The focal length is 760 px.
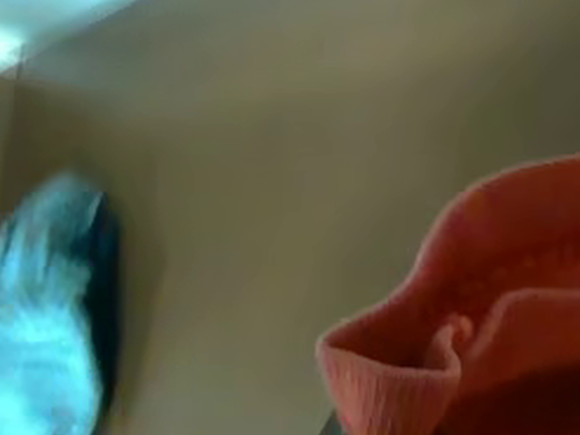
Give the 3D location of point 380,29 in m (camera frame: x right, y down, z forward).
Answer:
(0.055, -0.114, 0.451)

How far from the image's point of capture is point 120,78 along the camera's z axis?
2.522ft

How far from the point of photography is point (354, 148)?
1.491 feet

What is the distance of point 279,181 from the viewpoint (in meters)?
0.52

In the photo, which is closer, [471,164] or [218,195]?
[471,164]

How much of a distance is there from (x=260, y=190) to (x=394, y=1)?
6.42 inches

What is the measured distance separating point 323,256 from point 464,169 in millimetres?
118

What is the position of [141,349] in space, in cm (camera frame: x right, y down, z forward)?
(-11.6, 10.5, 63.9)

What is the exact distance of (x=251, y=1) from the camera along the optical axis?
1.906 feet

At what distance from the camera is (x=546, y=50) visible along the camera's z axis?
13.69 inches

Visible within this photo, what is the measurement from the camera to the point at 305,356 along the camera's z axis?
46.7 centimetres

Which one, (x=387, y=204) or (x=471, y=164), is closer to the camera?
(x=471, y=164)

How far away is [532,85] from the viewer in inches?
13.85

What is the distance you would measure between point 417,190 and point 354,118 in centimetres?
7.6

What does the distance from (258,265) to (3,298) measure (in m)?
0.26

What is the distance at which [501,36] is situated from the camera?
371 millimetres

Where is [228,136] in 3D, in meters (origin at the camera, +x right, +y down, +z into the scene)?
(-0.045, -0.061, 0.579)

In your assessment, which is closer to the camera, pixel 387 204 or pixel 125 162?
pixel 387 204

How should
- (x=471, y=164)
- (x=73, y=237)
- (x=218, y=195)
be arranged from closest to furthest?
(x=471, y=164), (x=218, y=195), (x=73, y=237)

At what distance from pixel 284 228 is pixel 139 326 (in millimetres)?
206

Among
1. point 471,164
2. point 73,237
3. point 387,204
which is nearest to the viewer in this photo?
point 471,164

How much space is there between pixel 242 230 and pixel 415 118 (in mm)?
176

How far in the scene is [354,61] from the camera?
1.530ft
